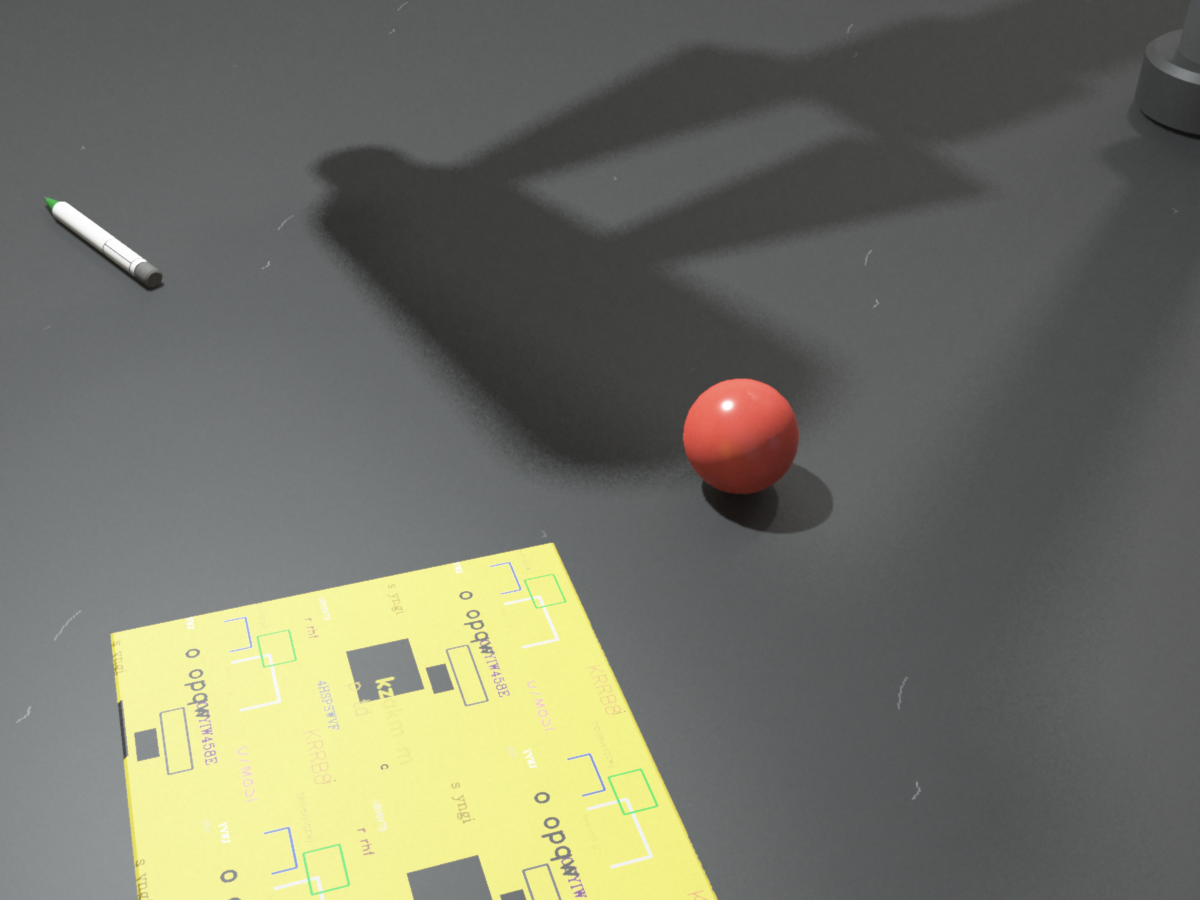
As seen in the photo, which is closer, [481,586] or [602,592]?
[481,586]

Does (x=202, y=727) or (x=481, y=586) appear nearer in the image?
(x=202, y=727)

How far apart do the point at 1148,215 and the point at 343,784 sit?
56.1 cm

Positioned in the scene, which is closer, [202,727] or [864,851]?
[202,727]

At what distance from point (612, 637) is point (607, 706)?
0.158 metres

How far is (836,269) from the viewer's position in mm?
703

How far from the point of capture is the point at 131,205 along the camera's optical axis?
0.744 meters

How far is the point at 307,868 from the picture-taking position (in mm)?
315

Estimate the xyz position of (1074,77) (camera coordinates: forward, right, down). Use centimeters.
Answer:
(87.8, 27.5, -21.6)

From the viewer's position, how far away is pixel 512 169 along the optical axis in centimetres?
77.9

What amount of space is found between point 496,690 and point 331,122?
53.4cm

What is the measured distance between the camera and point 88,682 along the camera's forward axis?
49.1cm

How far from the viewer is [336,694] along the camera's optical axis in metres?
0.354

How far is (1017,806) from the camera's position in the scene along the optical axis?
455 mm

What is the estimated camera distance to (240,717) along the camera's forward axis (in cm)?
34.8

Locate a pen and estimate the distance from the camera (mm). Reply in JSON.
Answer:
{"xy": [105, 243], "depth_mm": 699}

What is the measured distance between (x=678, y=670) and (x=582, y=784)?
0.550ft

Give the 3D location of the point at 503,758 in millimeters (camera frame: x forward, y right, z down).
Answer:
(339, -22, 69)
